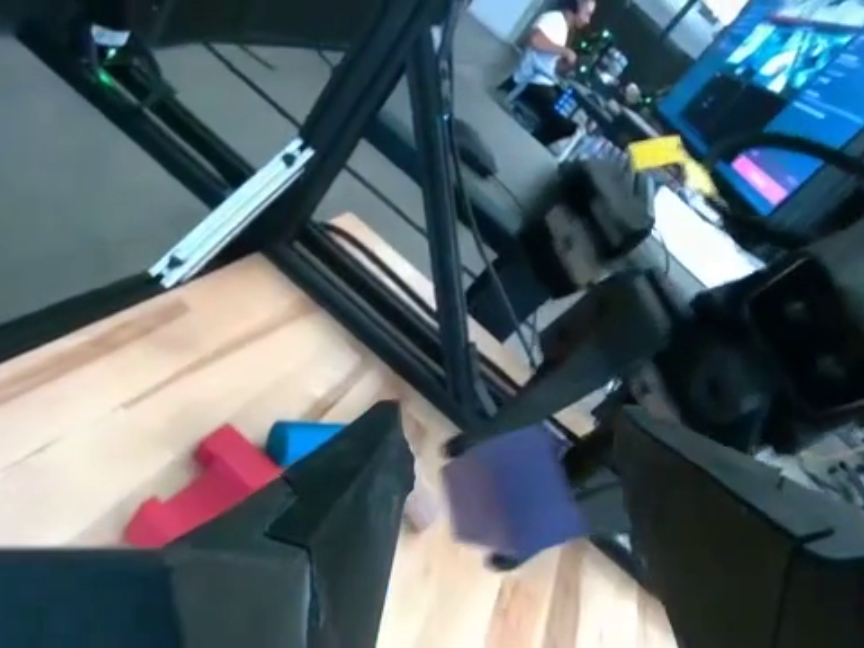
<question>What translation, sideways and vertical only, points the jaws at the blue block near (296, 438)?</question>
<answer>left 11.5 centimeters; down 13.8 centimeters</answer>
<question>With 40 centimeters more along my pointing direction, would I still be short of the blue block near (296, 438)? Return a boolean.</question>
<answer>false</answer>
